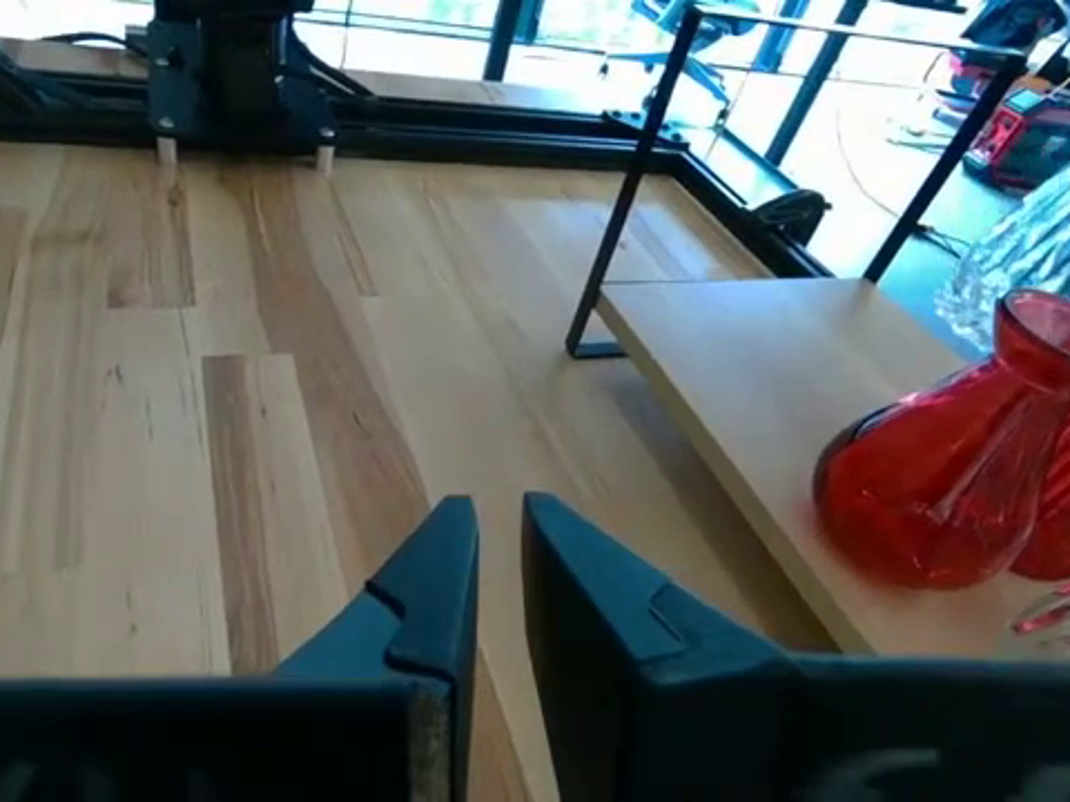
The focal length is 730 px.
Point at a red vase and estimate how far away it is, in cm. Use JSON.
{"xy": [930, 475], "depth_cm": 24.1}
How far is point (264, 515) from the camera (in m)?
0.29
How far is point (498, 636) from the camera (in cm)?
27.2
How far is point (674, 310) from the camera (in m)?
0.38
